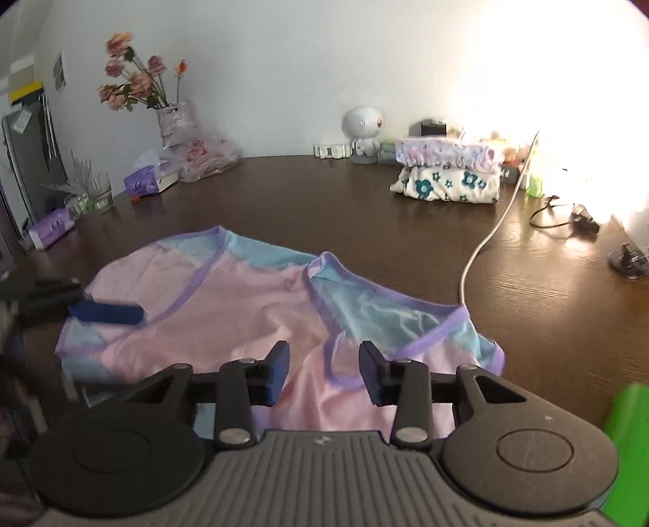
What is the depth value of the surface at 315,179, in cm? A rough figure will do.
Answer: I'd say 59 cm.
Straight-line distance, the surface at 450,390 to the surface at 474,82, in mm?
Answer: Close to 663 mm.
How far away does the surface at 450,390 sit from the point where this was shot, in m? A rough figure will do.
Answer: 0.08 m.
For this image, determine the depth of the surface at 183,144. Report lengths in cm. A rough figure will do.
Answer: Its depth is about 85 cm.
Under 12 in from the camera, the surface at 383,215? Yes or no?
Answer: No
